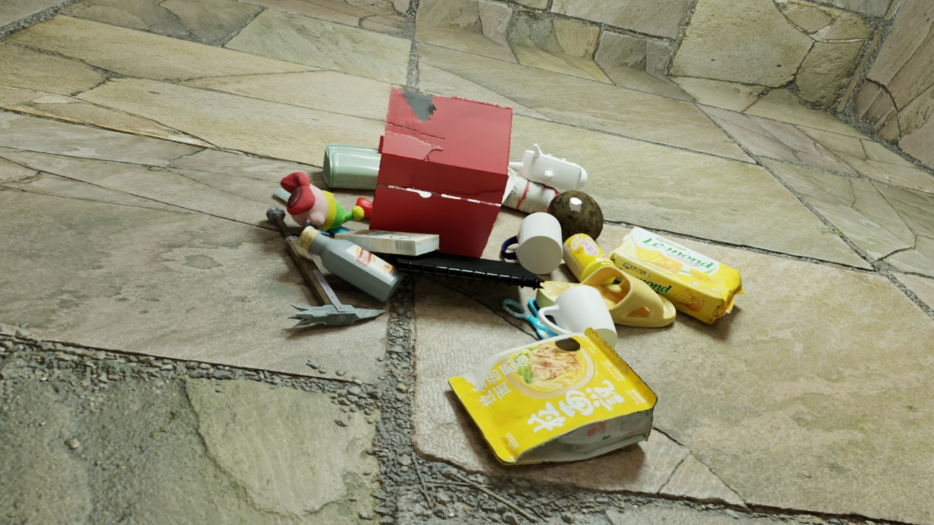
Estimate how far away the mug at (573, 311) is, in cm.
101.3
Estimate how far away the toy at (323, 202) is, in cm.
111.8
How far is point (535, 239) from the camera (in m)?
1.182
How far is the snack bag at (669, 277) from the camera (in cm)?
124.3
